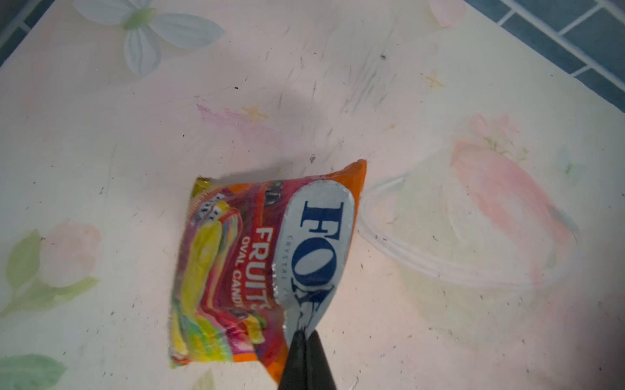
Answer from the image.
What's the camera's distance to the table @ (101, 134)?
180 mm
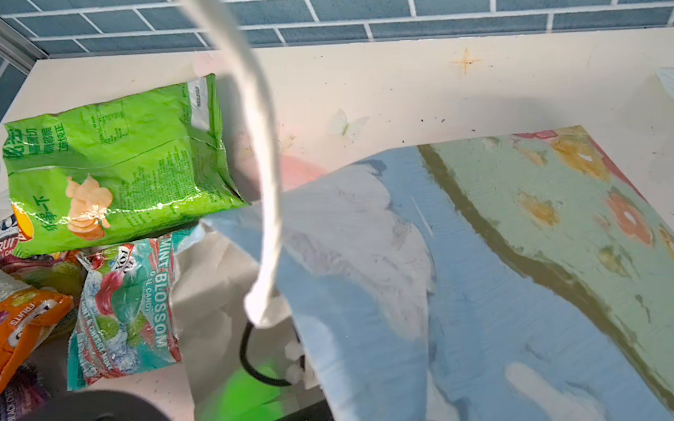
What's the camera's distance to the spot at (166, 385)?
409 mm
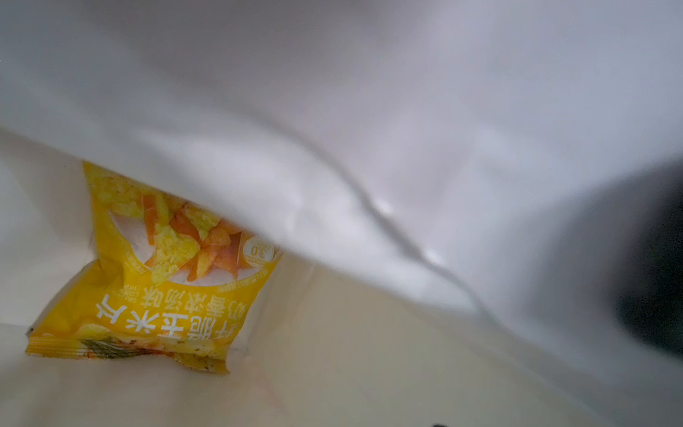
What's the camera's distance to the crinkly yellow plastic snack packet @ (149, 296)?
216 mm
